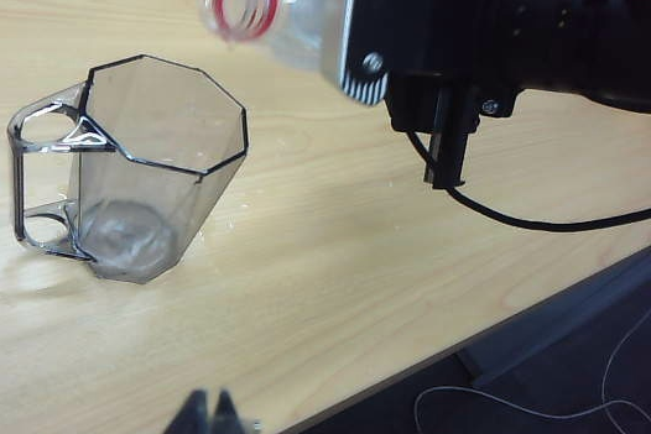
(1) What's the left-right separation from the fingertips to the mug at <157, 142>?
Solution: It's 53 millimetres left.
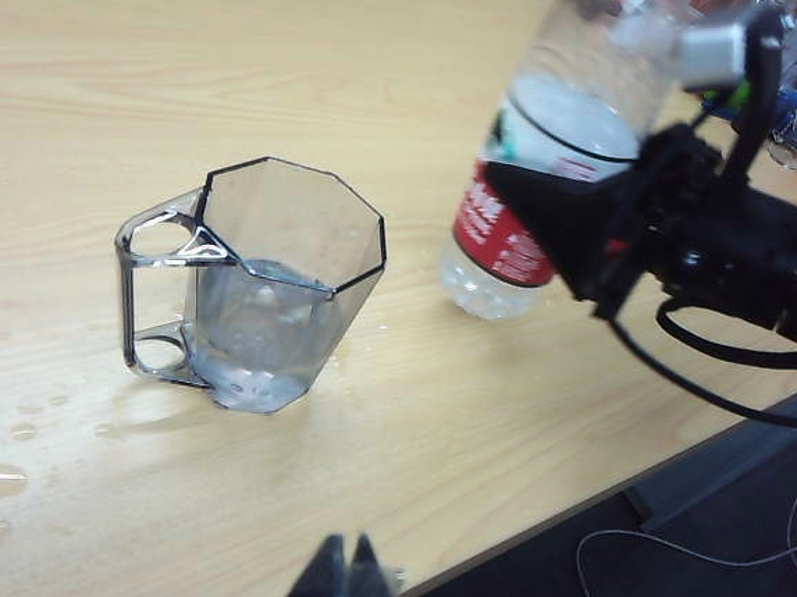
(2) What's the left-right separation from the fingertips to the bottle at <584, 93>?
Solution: It's 89 millimetres right.
